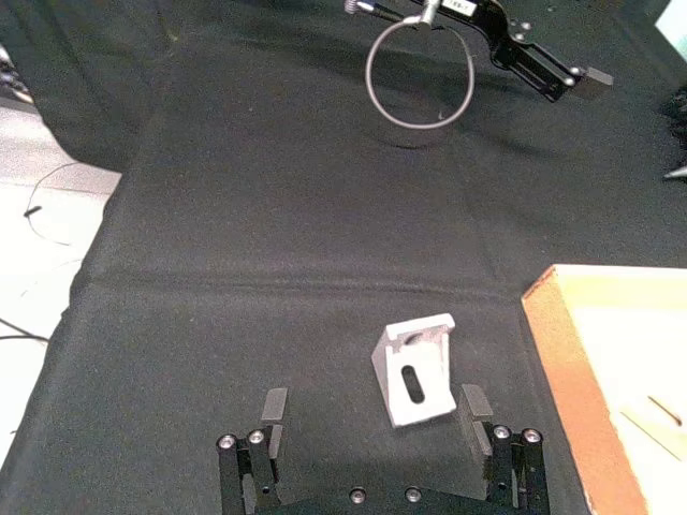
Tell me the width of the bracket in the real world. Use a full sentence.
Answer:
The bracket is approximately 3.9 cm in width.
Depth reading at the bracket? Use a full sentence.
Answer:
The z-distance from the camera to the bracket is 22.9 cm.
